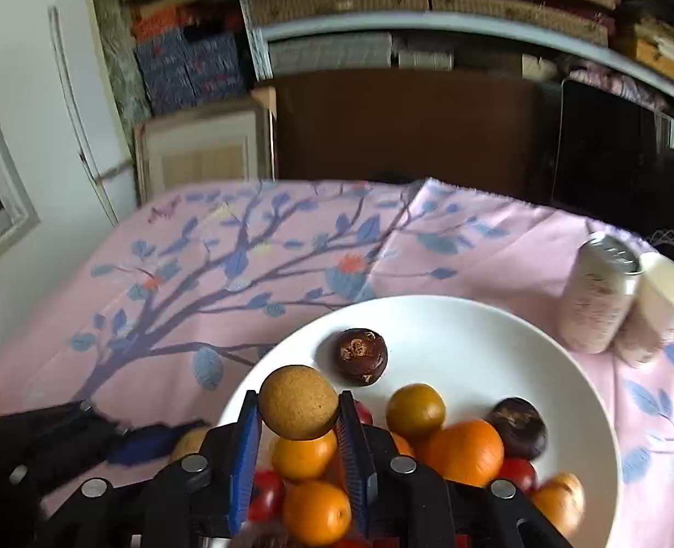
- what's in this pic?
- A gripper is holding a round tan fruit over a white plate of mixed fruit on a pink patterned tablecloth.
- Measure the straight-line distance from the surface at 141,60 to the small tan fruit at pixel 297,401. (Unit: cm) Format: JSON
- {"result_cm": 159.6}
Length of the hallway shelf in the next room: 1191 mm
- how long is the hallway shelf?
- The hallway shelf is 1191 mm long.
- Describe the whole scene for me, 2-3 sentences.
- A black and blue gripper holds a round brownish-tan fruit above a white plate with orange, red and dark purple fruits on it. The plate sits on a pink tablecloth printed with blue branches and leaves, with a can off to the right. Behind the table are a picture frame, stacked boxes and a dark screen or panel.
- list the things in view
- gripper, assorted fruit, white plate, tablecloth, can, picture frame, boxes
